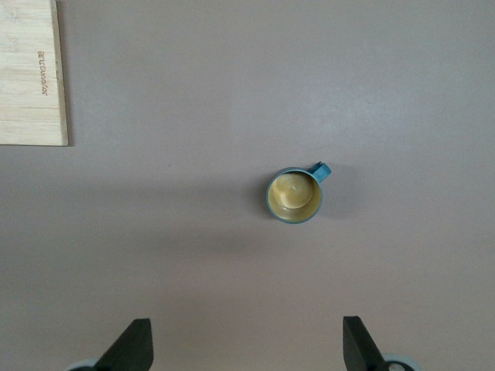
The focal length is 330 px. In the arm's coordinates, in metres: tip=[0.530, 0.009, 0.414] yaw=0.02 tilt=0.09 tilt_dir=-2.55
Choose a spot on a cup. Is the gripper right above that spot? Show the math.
Cup: pixel (294, 195)
Going straight down, the gripper lands at: (280, 197)
Gap right in the image ≈ 0.025 m
Gap up in the image ≈ 0.003 m
Image right, in the arm's axes = (cos(yaw), sin(yaw)) = (cos(0.02), sin(0.02)) = (1.000, 0.020)
Image up, in the arm's axes = (-sin(yaw), cos(yaw)) = (-0.020, 1.000)
Move = gap right × image right + gap up × image up = 0.025 × (1.000, 0.020) + 0.003 × (-0.020, 1.000) = (0.025, 0.004) m
Target = tip + move = (0.530, 0.009) + (0.025, 0.004) = (0.555, 0.013) m
Distance to move = √(0.025² + 0.004²) = 0.025 m
Lined up (within 0.02 m)? 0.025 ≥ 0.02, so no
